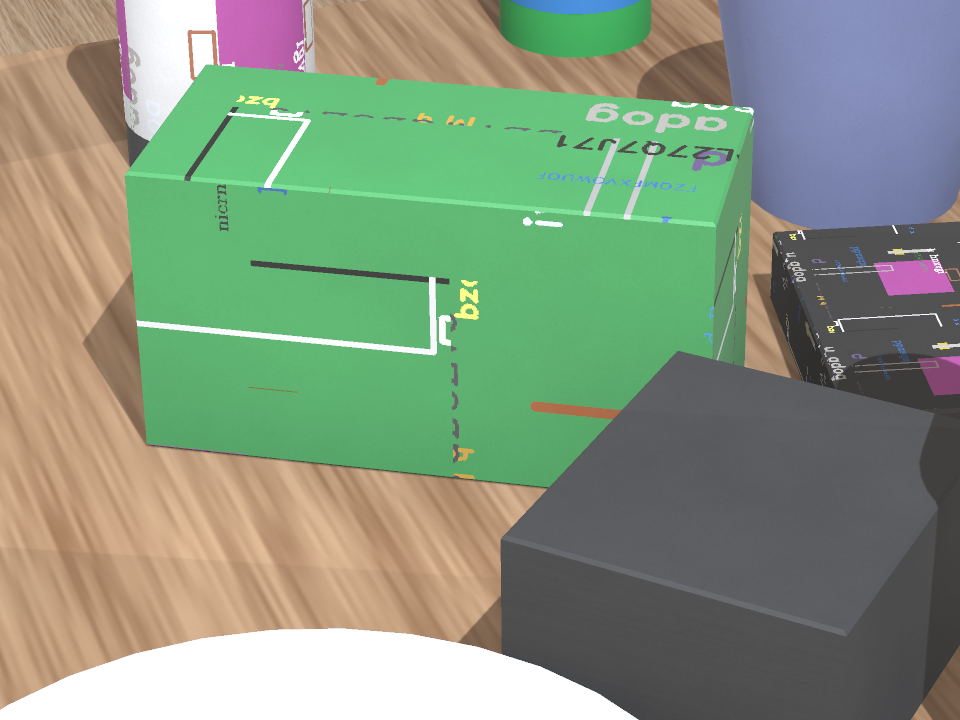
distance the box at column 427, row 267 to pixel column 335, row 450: 59 mm.
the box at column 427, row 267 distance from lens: 671 mm.
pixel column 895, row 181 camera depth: 798 mm.
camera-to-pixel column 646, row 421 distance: 623 mm.
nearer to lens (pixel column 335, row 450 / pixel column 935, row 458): Pixel column 935, row 458.
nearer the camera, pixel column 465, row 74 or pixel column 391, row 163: Pixel column 391, row 163.
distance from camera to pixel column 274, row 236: 676 mm.
